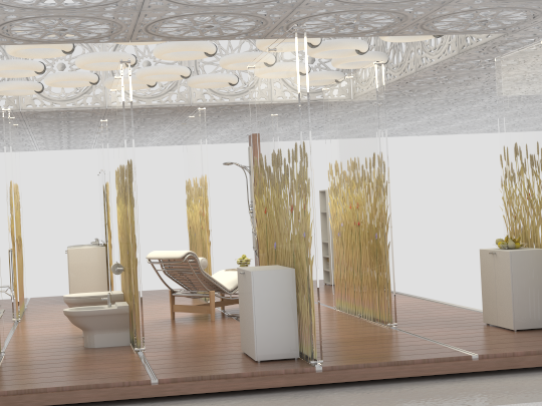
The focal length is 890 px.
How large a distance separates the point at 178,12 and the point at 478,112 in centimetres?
1070

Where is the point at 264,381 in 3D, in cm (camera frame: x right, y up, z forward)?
(-5, -133, 663)

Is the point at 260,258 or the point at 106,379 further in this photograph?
the point at 260,258

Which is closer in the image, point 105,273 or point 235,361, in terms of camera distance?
point 235,361

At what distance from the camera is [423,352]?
7.28m

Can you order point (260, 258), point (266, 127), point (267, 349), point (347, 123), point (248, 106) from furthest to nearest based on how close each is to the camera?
point (248, 106), point (347, 123), point (260, 258), point (266, 127), point (267, 349)

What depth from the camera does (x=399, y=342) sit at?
25.8 feet

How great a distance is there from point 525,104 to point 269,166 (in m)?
2.55

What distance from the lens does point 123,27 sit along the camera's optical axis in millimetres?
7373

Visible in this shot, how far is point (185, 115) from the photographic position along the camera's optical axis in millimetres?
14256

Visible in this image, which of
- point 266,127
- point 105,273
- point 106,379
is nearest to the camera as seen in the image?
point 106,379

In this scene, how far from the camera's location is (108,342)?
8229 mm

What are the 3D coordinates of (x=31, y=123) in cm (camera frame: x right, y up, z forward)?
(-385, 128, 1407)

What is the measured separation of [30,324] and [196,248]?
9.85 feet

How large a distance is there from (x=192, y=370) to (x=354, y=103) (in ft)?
12.5

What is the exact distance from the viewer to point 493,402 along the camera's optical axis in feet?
20.1

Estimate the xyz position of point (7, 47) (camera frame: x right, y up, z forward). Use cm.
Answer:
(-275, 163, 911)

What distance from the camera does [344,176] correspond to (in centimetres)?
989

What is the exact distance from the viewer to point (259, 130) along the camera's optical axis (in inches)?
323

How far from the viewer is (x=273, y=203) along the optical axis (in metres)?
7.79

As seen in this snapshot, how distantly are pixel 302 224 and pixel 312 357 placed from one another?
102cm

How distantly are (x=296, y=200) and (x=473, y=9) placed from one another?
2260 mm
